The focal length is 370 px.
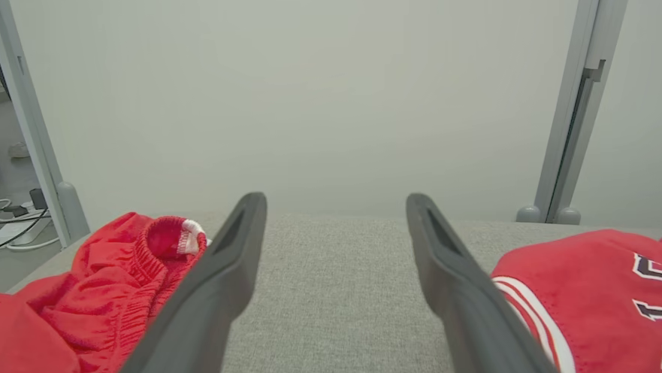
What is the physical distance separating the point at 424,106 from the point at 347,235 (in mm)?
336

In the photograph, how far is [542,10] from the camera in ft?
1.74

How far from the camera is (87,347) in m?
0.21

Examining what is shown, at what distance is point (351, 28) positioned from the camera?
1.933 ft

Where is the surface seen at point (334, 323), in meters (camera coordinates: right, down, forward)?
(0.003, 0.098, 0.263)

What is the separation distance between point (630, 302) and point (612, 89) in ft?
1.64

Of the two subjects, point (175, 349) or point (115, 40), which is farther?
point (115, 40)

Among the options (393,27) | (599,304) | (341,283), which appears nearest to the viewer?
(599,304)

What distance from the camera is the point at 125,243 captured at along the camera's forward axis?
31.3 cm

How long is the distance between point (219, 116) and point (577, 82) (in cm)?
62.0

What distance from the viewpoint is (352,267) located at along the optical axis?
1.065 feet

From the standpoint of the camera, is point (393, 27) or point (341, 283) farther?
point (393, 27)

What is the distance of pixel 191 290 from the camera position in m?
0.07

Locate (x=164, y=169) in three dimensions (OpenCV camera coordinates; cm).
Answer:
(-33.9, -3.4, 76.6)

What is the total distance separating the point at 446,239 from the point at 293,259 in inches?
10.63

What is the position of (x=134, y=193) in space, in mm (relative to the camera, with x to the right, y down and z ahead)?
(-421, 16, 807)

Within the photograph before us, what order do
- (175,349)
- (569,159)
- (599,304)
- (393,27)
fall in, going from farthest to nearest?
(569,159), (393,27), (599,304), (175,349)

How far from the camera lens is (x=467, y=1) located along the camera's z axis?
54.4 centimetres

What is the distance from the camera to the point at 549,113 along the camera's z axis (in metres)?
0.59

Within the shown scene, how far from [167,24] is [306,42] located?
245 millimetres

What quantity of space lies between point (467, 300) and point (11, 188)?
1.76 meters

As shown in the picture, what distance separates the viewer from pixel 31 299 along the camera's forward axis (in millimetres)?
218

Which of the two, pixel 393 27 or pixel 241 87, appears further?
pixel 241 87
